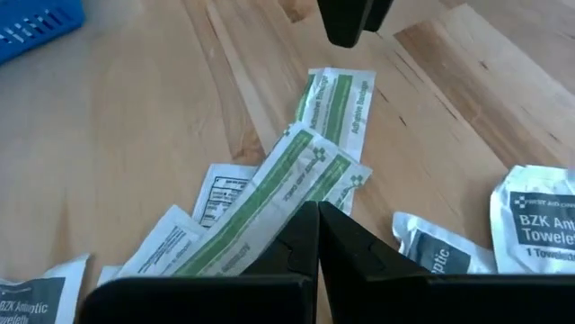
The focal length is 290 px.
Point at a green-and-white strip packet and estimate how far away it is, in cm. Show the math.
Location: (332, 112)
Endpoints: (299, 104), (367, 116)
Size in pixels = √((367 − 299)² + (116 − 104)²) = 69 px
True size ≈ 3.4 cm
Depth = focal length × true size / size in pixels = 290 × 3.4 / 69 = 14.3 cm
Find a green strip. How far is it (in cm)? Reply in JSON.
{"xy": [344, 79], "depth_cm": 15.0}
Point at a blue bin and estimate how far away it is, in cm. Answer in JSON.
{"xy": [37, 21], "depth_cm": 20.3}
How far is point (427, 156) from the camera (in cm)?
12.5
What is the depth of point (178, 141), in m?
0.154
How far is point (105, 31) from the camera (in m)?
0.212
